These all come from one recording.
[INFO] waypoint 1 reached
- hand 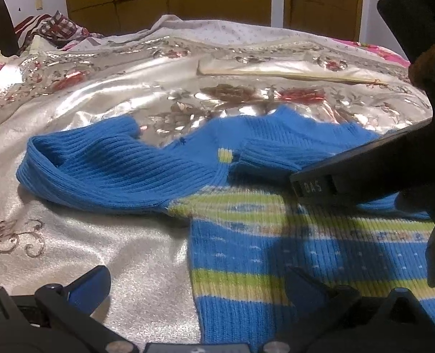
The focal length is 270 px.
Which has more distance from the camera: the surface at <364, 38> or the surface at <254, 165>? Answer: surface at <364, 38>
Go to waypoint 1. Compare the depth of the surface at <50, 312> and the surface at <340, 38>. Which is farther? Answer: surface at <340, 38>
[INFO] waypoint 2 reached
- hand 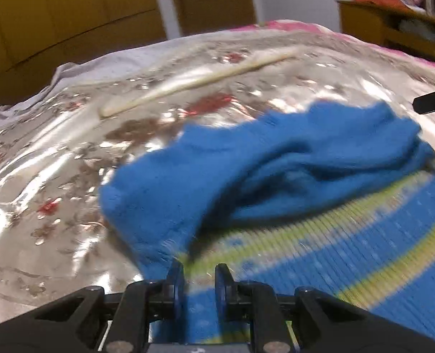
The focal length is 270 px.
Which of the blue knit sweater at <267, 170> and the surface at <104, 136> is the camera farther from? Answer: surface at <104, 136>
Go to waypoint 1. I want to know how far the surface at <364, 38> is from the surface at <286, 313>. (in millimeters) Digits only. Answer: 3305
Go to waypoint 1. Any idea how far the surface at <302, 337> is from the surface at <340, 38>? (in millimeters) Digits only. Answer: 3188
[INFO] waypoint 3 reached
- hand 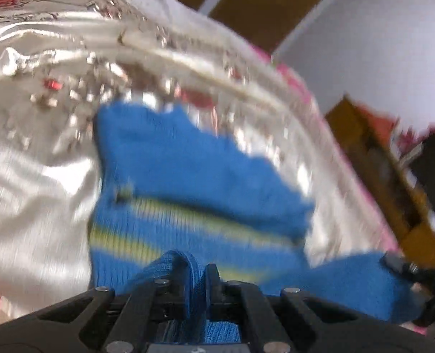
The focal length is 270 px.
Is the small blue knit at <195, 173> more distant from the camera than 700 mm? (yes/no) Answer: no
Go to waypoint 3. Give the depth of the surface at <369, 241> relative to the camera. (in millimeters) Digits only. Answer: 653
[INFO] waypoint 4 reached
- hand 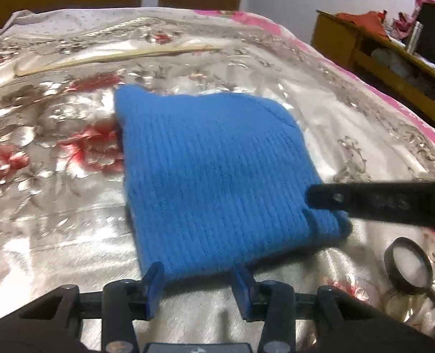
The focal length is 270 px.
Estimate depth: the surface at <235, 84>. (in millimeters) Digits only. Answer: 418
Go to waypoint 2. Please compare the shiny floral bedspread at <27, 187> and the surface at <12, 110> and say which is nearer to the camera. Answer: shiny floral bedspread at <27, 187>
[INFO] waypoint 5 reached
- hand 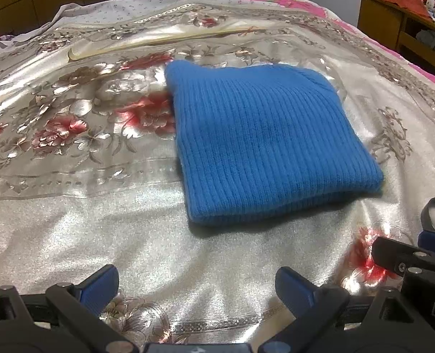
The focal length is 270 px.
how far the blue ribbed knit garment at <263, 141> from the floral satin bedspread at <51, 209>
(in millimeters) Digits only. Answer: 199
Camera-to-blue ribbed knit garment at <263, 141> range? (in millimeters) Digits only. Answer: 229
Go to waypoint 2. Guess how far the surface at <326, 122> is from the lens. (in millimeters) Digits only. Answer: 323
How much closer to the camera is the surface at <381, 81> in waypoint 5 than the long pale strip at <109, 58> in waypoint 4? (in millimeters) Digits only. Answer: 68
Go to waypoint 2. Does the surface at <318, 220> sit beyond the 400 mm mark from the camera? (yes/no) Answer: no
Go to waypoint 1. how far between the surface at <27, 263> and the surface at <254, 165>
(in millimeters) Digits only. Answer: 208
